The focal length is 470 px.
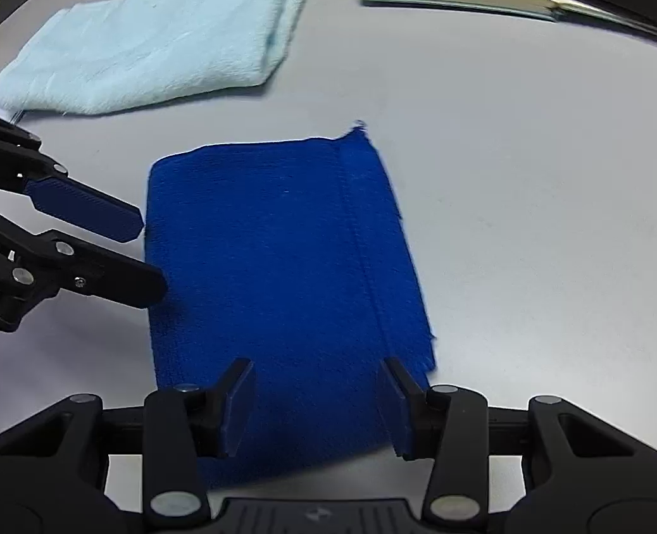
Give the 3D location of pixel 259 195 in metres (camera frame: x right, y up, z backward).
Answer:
(-0.038, 0.040, -0.261)

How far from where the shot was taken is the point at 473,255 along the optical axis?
23.0 cm

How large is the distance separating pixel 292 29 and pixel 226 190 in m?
0.151

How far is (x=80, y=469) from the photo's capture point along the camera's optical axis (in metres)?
0.062

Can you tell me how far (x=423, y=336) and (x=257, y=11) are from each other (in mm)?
245

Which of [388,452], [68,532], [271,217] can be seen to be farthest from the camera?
[271,217]

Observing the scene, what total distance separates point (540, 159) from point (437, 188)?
0.205 ft

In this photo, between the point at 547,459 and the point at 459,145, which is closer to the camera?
the point at 547,459

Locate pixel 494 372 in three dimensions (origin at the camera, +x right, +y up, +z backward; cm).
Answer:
(7.7, -4.9, -20.7)

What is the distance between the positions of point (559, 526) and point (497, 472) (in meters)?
0.150

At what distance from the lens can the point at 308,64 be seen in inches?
12.00

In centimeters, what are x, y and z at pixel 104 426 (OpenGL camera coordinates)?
(-4.5, -3.3, -8.5)

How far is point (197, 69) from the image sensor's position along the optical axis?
0.966 ft

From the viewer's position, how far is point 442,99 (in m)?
0.269

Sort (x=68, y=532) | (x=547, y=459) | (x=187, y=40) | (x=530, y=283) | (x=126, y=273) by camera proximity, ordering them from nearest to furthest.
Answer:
(x=68, y=532), (x=547, y=459), (x=126, y=273), (x=530, y=283), (x=187, y=40)

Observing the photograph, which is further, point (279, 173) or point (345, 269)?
point (279, 173)

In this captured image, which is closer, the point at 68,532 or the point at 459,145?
the point at 68,532

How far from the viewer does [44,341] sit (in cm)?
27.2

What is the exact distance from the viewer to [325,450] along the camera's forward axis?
19.9 cm

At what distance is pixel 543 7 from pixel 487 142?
126 millimetres

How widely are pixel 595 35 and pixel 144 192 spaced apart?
331 mm

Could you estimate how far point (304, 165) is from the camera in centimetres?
26.4

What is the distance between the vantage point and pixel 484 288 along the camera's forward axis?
22.3 centimetres
